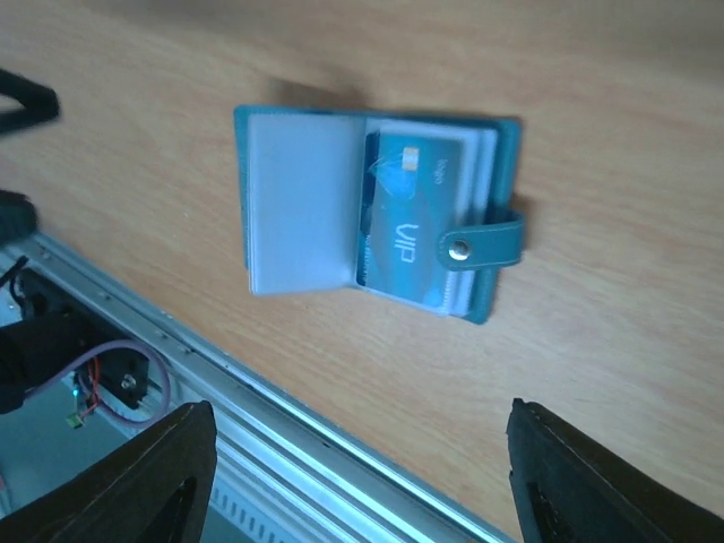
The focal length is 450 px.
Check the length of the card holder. Roughly 14.1 centimeters.
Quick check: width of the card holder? Approximately 9.7 centimeters.
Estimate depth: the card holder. 23.7 centimeters, roughly.
